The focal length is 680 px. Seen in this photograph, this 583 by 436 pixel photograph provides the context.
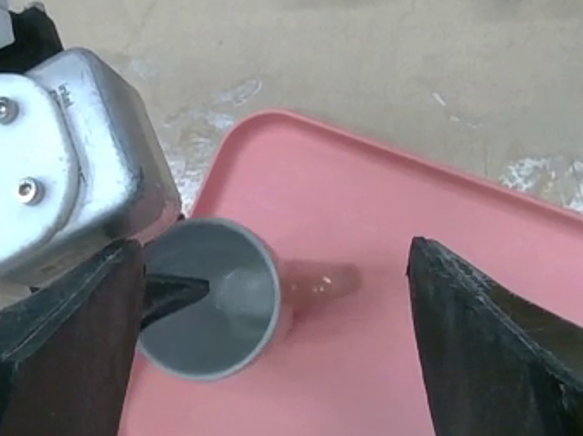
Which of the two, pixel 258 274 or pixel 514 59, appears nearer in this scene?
pixel 258 274

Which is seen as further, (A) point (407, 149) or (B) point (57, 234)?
(A) point (407, 149)

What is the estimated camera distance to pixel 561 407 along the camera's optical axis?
72mm

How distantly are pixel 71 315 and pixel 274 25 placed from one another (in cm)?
32.9

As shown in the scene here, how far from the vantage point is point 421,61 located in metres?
0.366

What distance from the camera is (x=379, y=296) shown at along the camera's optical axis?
1.157 ft

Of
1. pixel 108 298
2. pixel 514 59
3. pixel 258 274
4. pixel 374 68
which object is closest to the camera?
pixel 108 298

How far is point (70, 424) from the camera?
10.2 centimetres

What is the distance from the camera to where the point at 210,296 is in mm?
324

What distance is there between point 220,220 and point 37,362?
20.8 cm

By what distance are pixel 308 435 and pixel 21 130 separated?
26.1 centimetres

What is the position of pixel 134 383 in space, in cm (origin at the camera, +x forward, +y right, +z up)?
(39.7, -9.1, -9.5)

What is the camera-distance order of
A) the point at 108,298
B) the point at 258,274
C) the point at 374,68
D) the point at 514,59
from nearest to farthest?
the point at 108,298 → the point at 258,274 → the point at 514,59 → the point at 374,68

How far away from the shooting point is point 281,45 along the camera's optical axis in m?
0.398

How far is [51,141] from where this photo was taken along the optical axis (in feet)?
0.444

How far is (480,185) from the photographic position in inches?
13.18

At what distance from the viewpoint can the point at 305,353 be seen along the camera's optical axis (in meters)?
0.362

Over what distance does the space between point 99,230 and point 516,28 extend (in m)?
0.281

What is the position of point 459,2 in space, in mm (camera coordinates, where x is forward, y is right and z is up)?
(363, 91, 117)

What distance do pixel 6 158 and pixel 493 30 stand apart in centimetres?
28.6

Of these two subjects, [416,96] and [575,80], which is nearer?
[575,80]

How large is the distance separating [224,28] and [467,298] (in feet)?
1.116

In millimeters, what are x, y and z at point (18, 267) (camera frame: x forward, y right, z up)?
(138, -56, -10)
